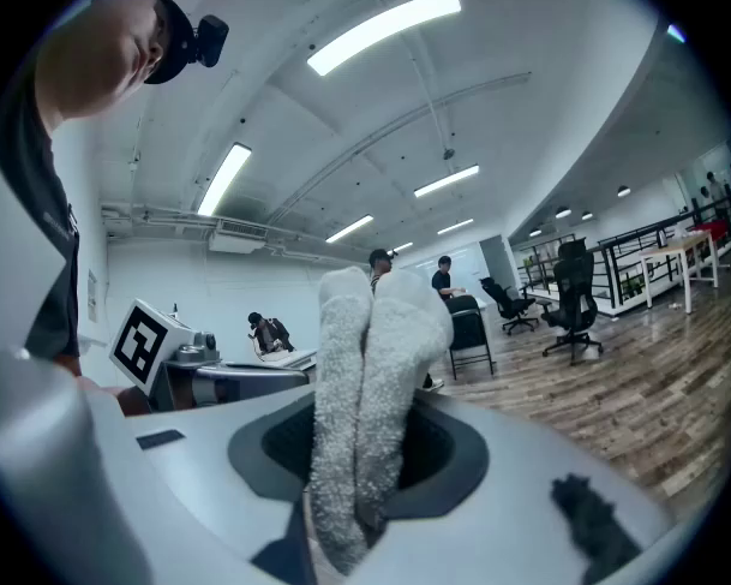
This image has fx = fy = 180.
Prompt: Does the point at <399, 136> sit beyond the 500 cm mark from the camera?
Response: no

Prompt: Depth of the point at <497, 391> from the viewer? [cm] Leave out the unit.
Response: 139

Prompt: How far back from the lens is the point at <294, 371>? [cm] Leave out the unit.
Response: 16

Prompt: Please identify which of the point at <360, 371> and the point at <331, 144> is nearest the camera.
Response: point at <360, 371>

Prompt: Measure how far the point at <360, 371> and the point at <294, 371> are from each other. [cm] Leave out the unit.
Response: 12

Prompt: is the point at <252, 180> closer than 100 cm to the camera
Response: no

Prompt: What's the range from the camera to the point at <274, 200>? [cm] Leave out the unit.
Response: 297

Prompt: Measure the point at <331, 144> to the point at <399, 136>, straight line. [cm] Leave out the unit.
Response: 112

